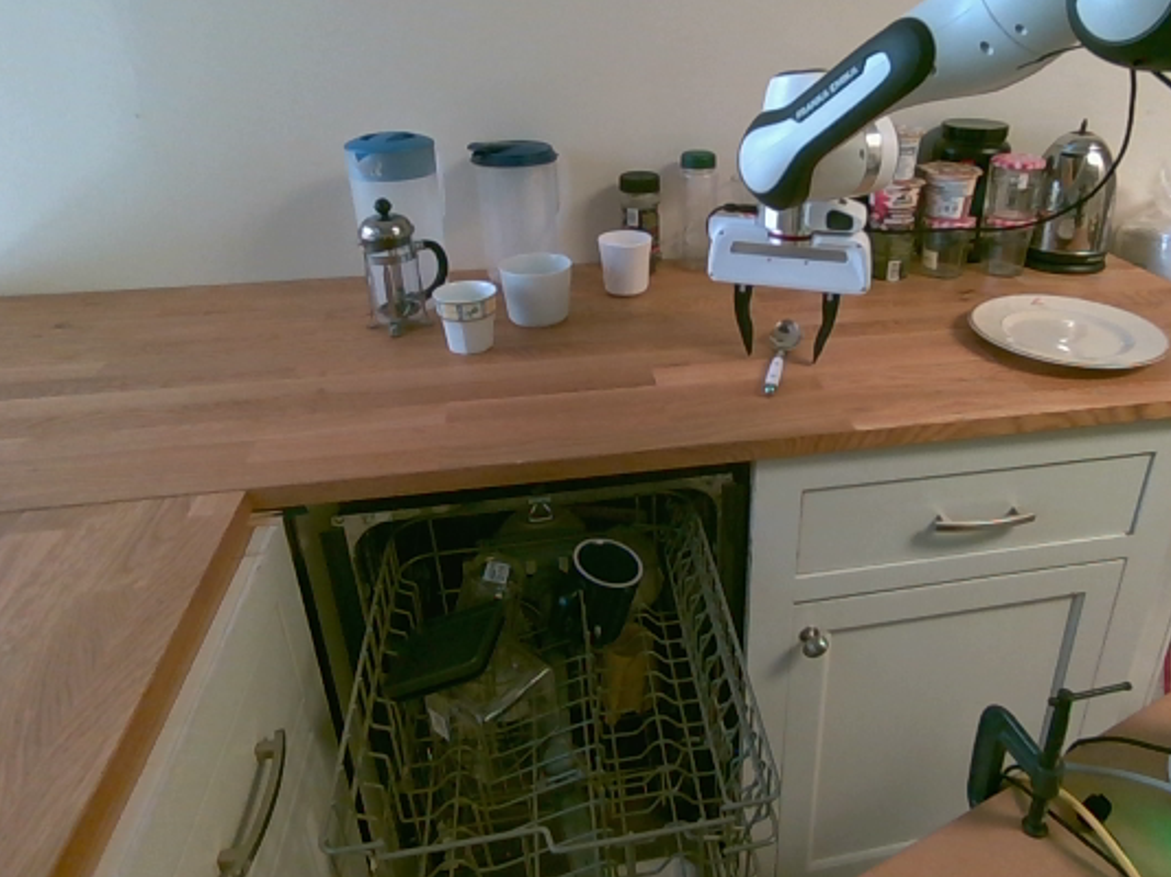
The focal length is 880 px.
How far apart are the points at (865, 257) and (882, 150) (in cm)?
15.0
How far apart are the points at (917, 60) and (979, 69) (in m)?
0.051
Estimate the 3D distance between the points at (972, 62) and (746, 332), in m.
0.468
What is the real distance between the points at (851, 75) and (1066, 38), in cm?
17.6
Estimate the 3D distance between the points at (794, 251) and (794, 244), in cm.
0.9
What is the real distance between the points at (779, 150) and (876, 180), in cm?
13.1
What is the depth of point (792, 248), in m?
1.057
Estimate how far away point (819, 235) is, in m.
1.029
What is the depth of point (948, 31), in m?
0.730
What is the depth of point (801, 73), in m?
0.961
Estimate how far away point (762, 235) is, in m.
1.058
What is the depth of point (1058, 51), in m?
0.713
